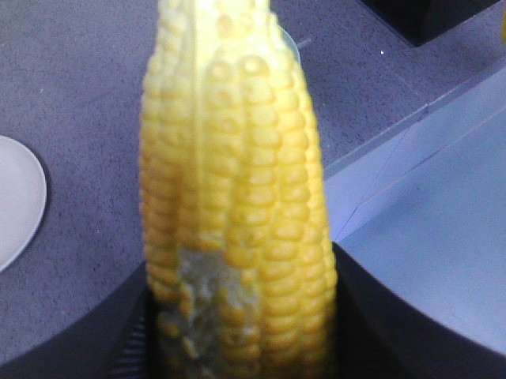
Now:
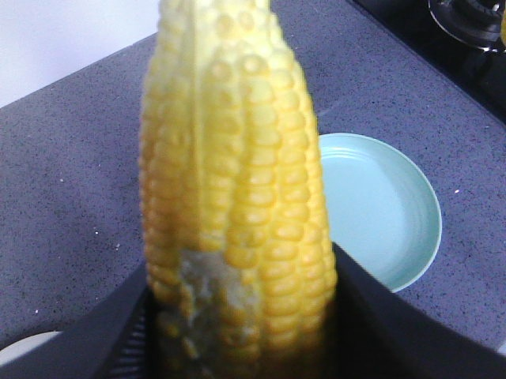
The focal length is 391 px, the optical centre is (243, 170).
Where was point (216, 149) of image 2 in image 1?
moved
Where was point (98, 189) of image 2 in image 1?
[32, 52]
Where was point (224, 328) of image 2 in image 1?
moved
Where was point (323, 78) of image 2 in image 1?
out of view
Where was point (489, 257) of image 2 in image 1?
[339, 106]
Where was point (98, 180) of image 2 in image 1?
[32, 46]
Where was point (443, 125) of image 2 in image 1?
[325, 15]
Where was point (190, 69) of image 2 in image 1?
moved
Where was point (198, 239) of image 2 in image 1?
moved
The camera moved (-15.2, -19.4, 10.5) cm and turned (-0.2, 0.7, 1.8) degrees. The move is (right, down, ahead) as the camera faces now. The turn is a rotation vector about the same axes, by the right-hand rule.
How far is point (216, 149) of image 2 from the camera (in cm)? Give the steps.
Match in image 1: it moved, so can't triangulate
Depth by eye ~ 8.2 cm
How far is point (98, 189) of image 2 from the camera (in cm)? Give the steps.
Match in image 1: (32, 52)
Lens distortion: small
With the camera's turn undone = (32, 52) rotated by (0.2, -0.7, -1.8) degrees = (22, 57)
Parallax in y = 57 - 189 = -132 px
Pixels from centre = 57 - 170 = -113 px
Depth = (focal length * move down - pixels from centre * move ahead) / parallax = (391 * (-19.4) - (-113) * 10.5) / (-132) = (-7585.4 - (-1186.5)) / (-132) = -6398.9 / (-132) = 48.5 cm
